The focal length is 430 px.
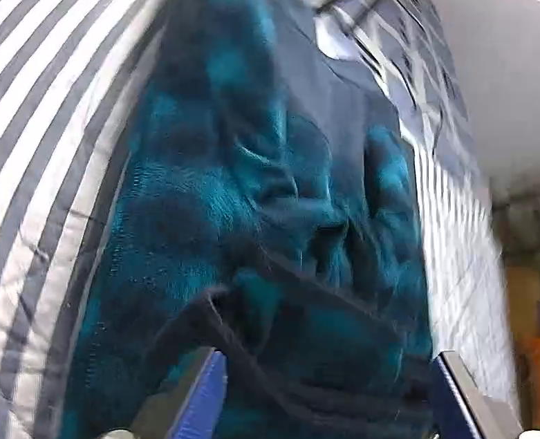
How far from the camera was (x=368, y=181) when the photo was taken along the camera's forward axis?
36.6 cm

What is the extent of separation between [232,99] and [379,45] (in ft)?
1.777

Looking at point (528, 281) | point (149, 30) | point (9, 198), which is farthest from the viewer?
point (528, 281)

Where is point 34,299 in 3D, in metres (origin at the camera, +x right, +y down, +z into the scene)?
(-0.108, 0.034, 0.170)

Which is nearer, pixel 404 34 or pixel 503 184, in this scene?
pixel 404 34

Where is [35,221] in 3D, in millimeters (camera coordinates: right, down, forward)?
(-115, -1, 184)

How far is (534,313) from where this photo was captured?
1826 mm

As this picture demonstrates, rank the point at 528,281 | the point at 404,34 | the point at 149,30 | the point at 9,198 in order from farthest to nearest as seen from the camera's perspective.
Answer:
the point at 528,281 > the point at 404,34 > the point at 149,30 > the point at 9,198

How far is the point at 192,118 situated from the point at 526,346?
207.7 centimetres

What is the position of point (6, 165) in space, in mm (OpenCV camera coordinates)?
(-136, -30, 186)

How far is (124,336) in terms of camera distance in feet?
0.557

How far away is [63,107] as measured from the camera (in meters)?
0.222

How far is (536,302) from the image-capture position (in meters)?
1.861

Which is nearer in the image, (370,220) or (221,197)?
(221,197)

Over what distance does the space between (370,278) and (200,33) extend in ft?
0.667

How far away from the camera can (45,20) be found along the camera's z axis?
233mm

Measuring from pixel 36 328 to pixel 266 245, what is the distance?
125mm

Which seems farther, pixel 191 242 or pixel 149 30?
pixel 149 30

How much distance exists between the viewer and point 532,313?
6.008 ft

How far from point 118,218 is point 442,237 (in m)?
0.471

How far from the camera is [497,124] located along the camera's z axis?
2009 mm

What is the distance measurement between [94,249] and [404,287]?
0.225 m

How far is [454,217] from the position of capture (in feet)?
2.016
